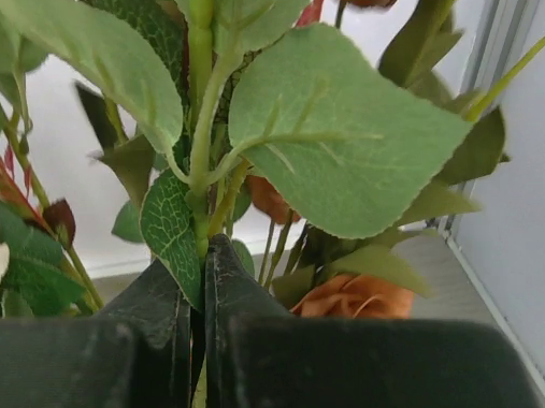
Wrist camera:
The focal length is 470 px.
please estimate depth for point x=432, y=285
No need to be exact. About 55 cm.
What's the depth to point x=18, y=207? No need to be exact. About 17 cm.
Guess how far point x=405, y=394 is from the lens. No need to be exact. About 3 cm.
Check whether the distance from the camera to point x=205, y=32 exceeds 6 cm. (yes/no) Yes.
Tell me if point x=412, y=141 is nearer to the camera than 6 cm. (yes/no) No.
